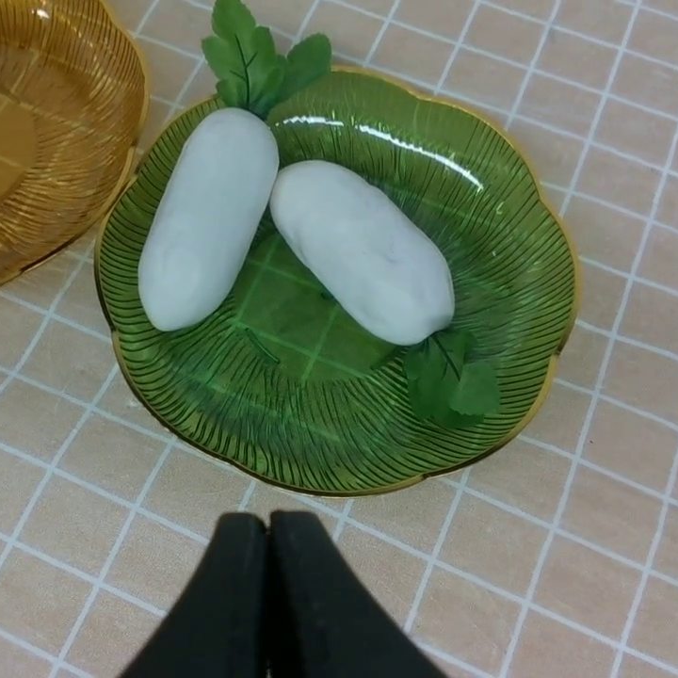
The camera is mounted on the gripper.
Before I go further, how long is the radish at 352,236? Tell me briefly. About 4.9 inches, I think.
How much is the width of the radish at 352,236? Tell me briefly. Close to 2.2 inches.
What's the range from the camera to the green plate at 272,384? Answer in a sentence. It's about 18.4 inches away.
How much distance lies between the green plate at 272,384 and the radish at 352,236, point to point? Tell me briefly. Close to 3.6 inches.
